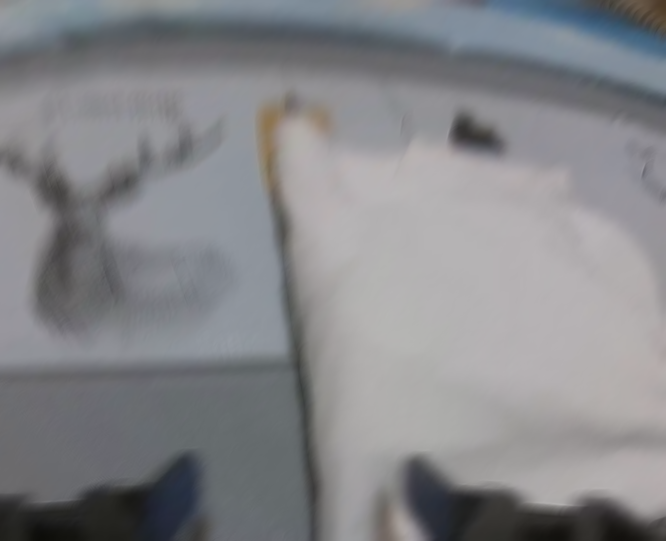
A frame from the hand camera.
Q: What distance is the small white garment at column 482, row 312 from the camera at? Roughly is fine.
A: It's 9 inches away.
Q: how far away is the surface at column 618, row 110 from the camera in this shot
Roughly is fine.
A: 24 inches.
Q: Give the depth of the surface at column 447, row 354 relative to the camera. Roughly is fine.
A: Looks like 9 inches.
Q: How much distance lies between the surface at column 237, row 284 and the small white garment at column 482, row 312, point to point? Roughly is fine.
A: My estimate is 6 inches.
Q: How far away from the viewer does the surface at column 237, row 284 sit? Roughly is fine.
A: Somewhere near 11 inches.
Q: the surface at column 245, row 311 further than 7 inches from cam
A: yes
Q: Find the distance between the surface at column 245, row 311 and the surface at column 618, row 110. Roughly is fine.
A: Roughly 24 inches.
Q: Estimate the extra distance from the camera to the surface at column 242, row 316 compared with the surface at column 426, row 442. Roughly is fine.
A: Approximately 3 inches.
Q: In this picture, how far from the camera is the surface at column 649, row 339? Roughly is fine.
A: The depth is 9 inches.
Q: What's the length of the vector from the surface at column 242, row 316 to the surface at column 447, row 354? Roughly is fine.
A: Just about 5 inches.
